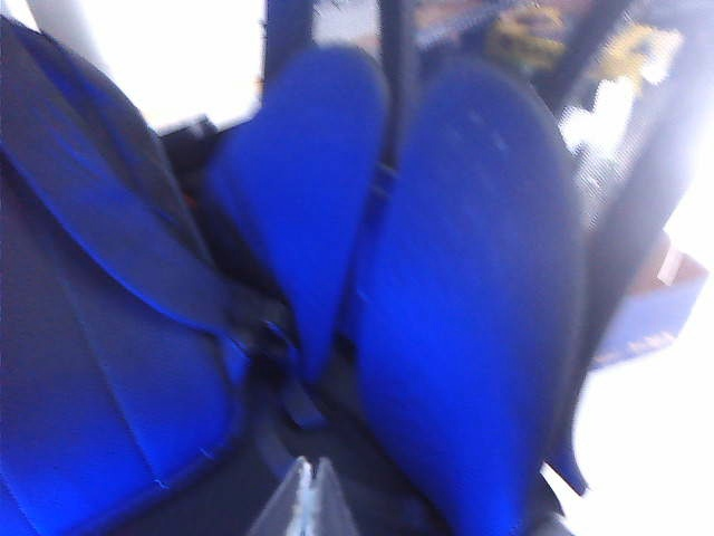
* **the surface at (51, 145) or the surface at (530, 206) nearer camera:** surface at (530, 206)
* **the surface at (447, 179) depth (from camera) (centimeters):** 32
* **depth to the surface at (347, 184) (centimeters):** 41
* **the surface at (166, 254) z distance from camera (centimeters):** 45
